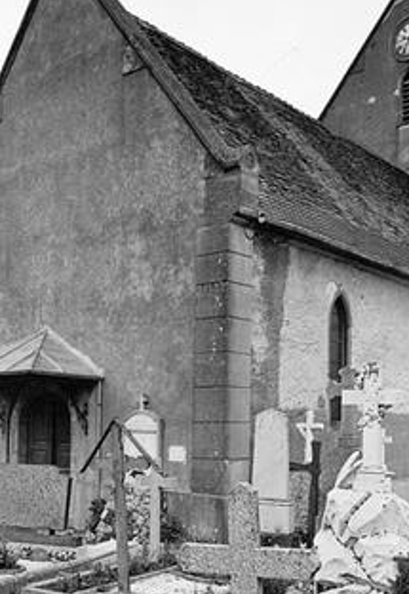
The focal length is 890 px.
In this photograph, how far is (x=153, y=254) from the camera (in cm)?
1577

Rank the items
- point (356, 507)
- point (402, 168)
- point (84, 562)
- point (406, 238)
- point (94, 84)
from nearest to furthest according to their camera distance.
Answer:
point (356, 507), point (84, 562), point (94, 84), point (406, 238), point (402, 168)

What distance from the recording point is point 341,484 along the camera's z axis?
34.6 ft

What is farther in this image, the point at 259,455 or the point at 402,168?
the point at 402,168

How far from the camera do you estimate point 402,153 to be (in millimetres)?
28275

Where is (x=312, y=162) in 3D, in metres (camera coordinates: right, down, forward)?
(2.46, -3.04, 20.10)

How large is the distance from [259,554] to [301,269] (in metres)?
11.2

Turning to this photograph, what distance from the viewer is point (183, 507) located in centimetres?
1458

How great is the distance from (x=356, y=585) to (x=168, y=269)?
26.1 feet

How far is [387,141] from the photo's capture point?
94.1 feet

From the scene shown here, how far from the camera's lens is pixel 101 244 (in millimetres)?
16755

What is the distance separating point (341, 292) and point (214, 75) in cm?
614

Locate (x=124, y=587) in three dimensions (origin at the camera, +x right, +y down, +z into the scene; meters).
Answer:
(-0.84, 3.04, 9.64)

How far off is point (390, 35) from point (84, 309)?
17098 millimetres

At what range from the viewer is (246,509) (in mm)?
5183

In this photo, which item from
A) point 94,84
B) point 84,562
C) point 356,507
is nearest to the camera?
point 356,507

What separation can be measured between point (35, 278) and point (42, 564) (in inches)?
282

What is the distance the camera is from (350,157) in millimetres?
23871

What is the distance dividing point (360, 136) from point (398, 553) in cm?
2207

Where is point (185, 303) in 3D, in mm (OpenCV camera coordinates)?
(-319, 105, 15178)

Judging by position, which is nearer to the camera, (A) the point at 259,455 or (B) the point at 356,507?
(B) the point at 356,507

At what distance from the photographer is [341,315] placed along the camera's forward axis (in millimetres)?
17510
